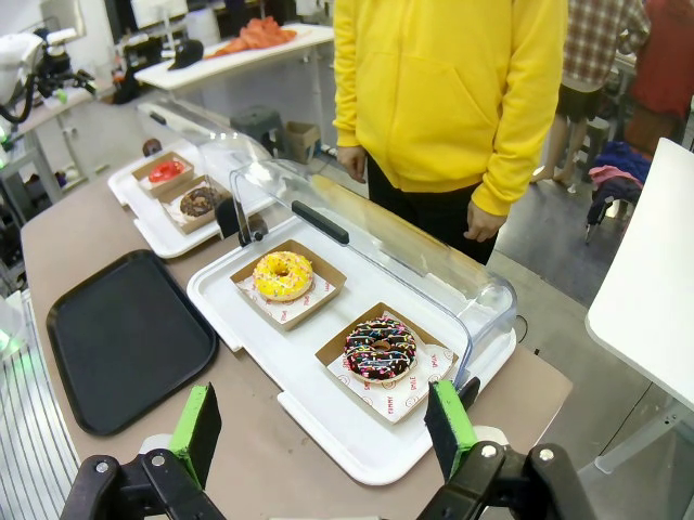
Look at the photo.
In camera coordinates, pixel <413, 348> has a depth of 49.4cm.
Measured from the camera, the farther of pixel <184, 56> and pixel <671, 345> is pixel <184, 56>.
Pixel <200, 372> and pixel <184, 56> are 197.4cm apart.
The distance from the camera to pixel <316, 373> is 51.2cm.
From where the picture was taken, pixel <252, 59> is about 178.6cm away.
